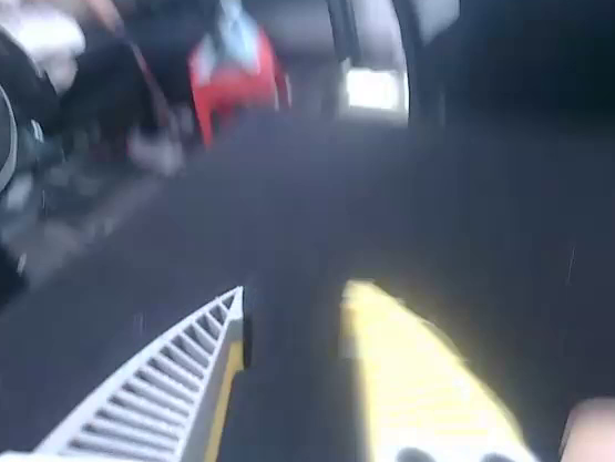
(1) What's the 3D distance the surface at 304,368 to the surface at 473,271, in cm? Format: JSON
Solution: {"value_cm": 14.9}
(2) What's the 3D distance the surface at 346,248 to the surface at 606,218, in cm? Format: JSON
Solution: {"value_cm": 20.6}
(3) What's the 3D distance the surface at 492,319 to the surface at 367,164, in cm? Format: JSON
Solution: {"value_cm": 25.3}
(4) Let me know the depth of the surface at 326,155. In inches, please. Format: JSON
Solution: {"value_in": 23.4}
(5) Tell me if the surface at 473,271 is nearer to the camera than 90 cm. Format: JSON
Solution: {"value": true}
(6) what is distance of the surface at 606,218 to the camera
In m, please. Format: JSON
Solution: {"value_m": 0.402}
